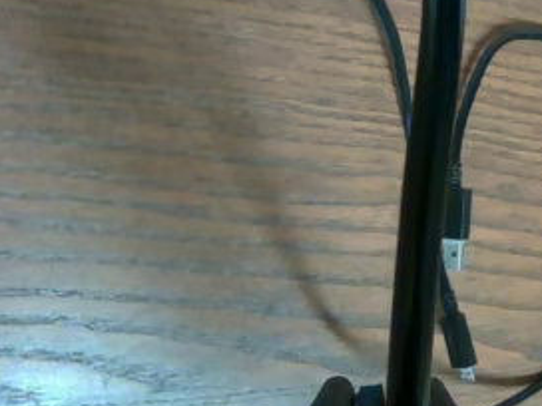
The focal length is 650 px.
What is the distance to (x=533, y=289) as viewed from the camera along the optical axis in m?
0.276

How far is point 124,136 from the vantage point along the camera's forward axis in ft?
0.763

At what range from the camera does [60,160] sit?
229 millimetres

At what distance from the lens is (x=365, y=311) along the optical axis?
25.9cm

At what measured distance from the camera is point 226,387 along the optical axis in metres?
0.250

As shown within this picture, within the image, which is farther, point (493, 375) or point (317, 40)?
point (493, 375)

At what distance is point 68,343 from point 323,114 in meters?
0.120

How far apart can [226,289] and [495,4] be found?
0.159 meters

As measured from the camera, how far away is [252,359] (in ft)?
0.823

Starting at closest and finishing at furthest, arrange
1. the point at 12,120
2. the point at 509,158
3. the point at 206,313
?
the point at 12,120, the point at 206,313, the point at 509,158

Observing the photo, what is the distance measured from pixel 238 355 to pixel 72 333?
5.8 centimetres

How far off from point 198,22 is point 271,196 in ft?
0.220

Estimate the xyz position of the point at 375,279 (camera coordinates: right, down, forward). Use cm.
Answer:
(4.3, 3.1, 25.9)

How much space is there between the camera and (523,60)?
26.4cm

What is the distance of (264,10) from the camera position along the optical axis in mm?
238

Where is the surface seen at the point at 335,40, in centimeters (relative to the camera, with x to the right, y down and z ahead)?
(2.5, -6.2, 24.5)

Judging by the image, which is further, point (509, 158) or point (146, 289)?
point (509, 158)

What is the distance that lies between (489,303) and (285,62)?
134mm

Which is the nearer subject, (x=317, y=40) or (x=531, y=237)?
(x=317, y=40)

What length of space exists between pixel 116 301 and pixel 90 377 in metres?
0.027

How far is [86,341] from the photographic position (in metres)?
0.237

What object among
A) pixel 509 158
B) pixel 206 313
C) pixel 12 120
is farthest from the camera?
pixel 509 158

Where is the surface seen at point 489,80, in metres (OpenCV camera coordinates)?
(0.092, -0.052, 0.261)
